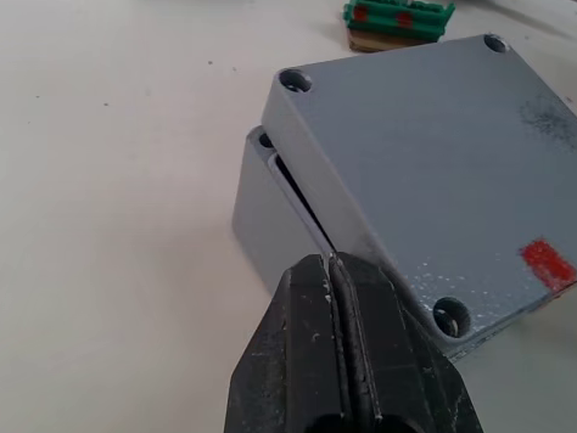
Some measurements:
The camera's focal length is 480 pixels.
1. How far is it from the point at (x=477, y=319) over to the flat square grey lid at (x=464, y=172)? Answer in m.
0.035
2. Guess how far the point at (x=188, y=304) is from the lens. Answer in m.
0.134
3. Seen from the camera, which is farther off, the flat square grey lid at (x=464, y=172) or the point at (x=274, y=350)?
flat square grey lid at (x=464, y=172)
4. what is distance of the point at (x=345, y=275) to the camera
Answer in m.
0.087
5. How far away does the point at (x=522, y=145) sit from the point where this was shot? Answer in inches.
4.6
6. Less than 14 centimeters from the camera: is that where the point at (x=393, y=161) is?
yes
